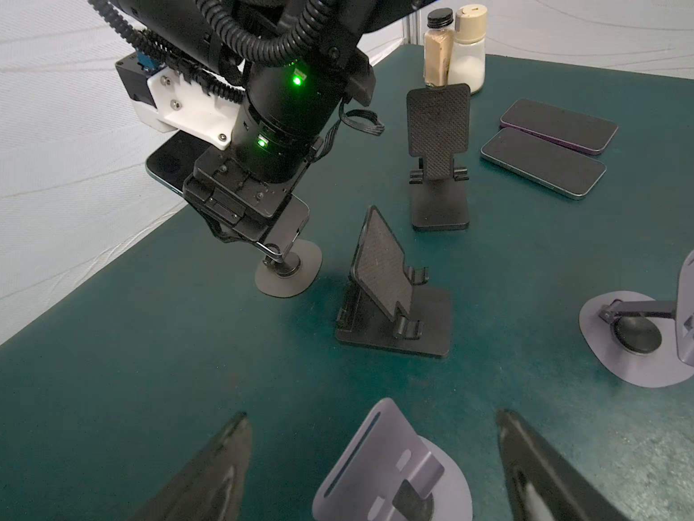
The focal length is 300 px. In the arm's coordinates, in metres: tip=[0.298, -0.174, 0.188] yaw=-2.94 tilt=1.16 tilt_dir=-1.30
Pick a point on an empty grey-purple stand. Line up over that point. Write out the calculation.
Empty grey-purple stand: at (390, 475)
Spot straight below the gripper: (401, 473)
Gap right in the image ≈ -0.005 m
Gap up in the image ≈ -0.002 m
Image right, in the arm's axes = (cos(yaw), sin(yaw)) = (cos(-2.94), sin(-2.94)) = (-0.980, -0.200)
Image up, in the arm's axes = (-sin(yaw), cos(yaw)) = (0.200, -0.980)
Move = gap right × image right + gap up × image up = -0.005 × (-0.980, -0.200) + (-0.002) × (0.200, -0.980) = (0.004, 0.003) m
Target = tip + move = (0.298, -0.174) + (0.004, 0.003) = (0.302, -0.171) m
Length of the move = √(0.004² + 0.003²) = 0.005 m
Already lined up (within 0.02 m)? 0.005 < 0.02, so yes
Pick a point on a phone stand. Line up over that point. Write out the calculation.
Phone stand: at (292, 274)
Spot straight below the gripper: (401, 473)
Gap right in the image ≈ -0.125 m
Gap up in the image ≈ 0.199 m
Image right, in the arm's axes = (cos(yaw), sin(yaw)) = (cos(-2.94), sin(-2.94)) = (-0.980, -0.200)
Image up, in the arm's axes = (-sin(yaw), cos(yaw)) = (0.200, -0.980)
Move = gap right × image right + gap up × image up = -0.125 × (-0.980, -0.200) + 0.199 × (0.200, -0.980) = (0.162, -0.170) m
Target = tip + move = (0.298, -0.174) + (0.162, -0.170) = (0.460, -0.344) m
Length of the move = √(0.162² + (-0.170)²) = 0.235 m
Already lined up (within 0.02 m)? 0.235 ≥ 0.02, so no
